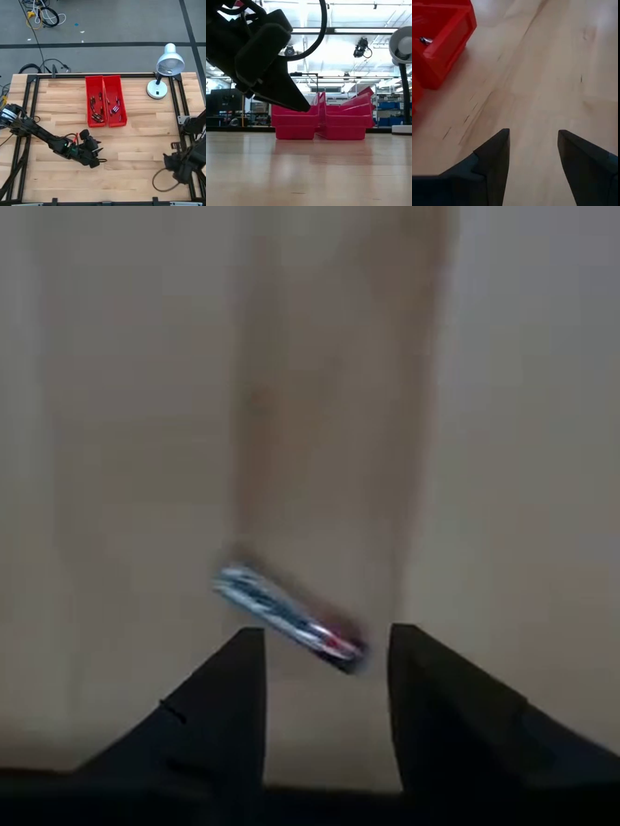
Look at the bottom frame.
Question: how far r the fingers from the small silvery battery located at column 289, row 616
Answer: It measures 5.4 centimetres.

